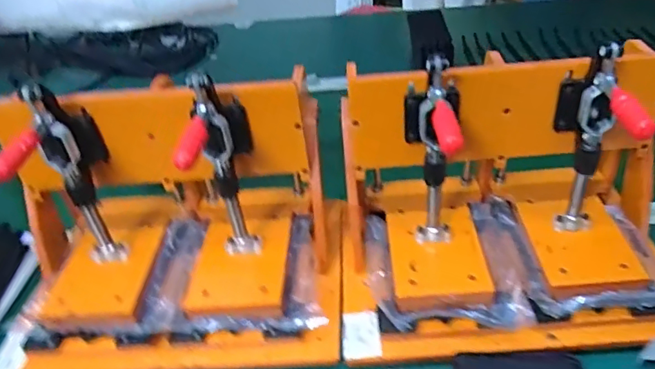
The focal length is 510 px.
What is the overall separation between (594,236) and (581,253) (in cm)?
3.1

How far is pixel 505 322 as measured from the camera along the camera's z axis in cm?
51.5

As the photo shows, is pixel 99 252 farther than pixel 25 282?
No

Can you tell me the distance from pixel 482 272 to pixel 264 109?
29.1cm

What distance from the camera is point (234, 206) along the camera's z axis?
57.4cm

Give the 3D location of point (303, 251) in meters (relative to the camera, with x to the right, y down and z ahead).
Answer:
(-0.029, 0.083, 0.638)

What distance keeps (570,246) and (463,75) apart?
227 mm

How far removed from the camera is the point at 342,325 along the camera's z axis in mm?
566

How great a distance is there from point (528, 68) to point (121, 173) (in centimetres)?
46.7

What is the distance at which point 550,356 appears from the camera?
483 millimetres

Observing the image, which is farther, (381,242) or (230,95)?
(381,242)

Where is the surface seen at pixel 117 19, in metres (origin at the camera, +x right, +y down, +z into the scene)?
(-0.231, -0.182, 0.576)

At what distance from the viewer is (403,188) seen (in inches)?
26.40

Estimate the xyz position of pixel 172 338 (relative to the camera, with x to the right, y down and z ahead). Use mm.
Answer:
(-165, 164, 559)

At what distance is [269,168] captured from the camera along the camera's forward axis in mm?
584

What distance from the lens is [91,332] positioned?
0.586m

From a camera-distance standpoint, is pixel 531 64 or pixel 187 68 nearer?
pixel 531 64

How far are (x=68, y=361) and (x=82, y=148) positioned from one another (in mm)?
233

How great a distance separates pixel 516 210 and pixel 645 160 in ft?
0.505

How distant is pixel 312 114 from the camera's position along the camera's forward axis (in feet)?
1.958

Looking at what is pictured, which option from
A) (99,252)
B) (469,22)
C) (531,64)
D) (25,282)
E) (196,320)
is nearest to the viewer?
(531,64)

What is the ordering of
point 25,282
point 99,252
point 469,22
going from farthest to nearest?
point 469,22
point 25,282
point 99,252

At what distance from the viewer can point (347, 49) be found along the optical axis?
2.108 meters
